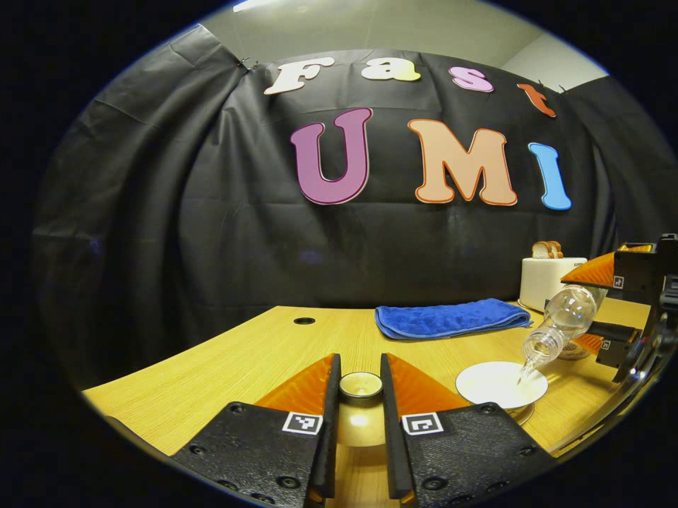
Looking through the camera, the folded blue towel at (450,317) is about 40.1 cm away.
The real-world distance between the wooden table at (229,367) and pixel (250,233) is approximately 45.3 cm.
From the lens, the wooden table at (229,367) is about 25.4 cm away.
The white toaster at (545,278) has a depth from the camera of 36.7 cm.
